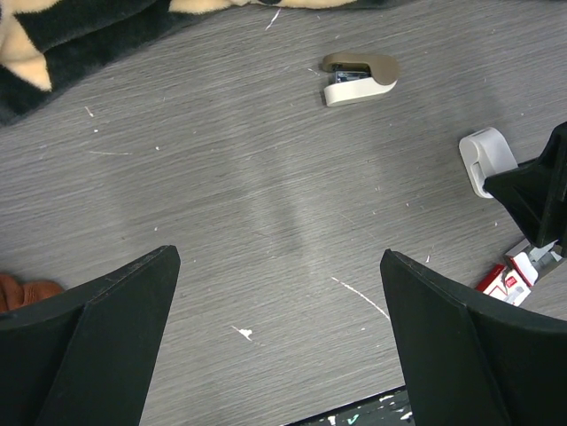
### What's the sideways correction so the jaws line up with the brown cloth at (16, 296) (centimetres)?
Left: 21.9 cm.

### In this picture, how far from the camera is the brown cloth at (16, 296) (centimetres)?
28.4 cm.

